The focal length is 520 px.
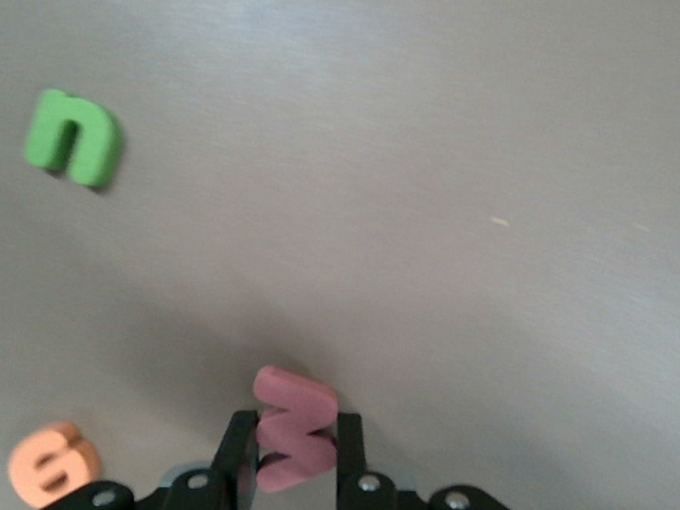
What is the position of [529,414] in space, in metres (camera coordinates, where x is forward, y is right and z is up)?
(0.168, 0.061, -0.052)

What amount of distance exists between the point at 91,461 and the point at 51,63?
0.127 metres

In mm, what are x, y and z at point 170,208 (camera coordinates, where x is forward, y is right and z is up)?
(162, -53, 15)

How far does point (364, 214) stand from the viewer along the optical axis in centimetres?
16.2

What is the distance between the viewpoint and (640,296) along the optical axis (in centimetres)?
16.4

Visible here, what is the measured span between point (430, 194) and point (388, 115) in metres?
0.027

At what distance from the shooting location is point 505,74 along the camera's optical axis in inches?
6.19

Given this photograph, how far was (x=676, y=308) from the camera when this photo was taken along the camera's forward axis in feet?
0.539

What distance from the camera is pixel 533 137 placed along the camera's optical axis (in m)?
0.159

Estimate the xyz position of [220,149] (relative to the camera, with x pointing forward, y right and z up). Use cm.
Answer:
(16.0, -3.7, 3.3)

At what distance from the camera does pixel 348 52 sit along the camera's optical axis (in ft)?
0.515

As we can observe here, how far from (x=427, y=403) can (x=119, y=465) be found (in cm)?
10.4

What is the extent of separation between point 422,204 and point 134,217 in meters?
0.090

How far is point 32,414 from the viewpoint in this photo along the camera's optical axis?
16.9 cm

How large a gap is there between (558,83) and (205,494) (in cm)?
14.9

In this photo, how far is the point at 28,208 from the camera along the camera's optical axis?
16.2 cm

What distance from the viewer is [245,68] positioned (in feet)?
0.517

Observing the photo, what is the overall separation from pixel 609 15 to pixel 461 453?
144 millimetres
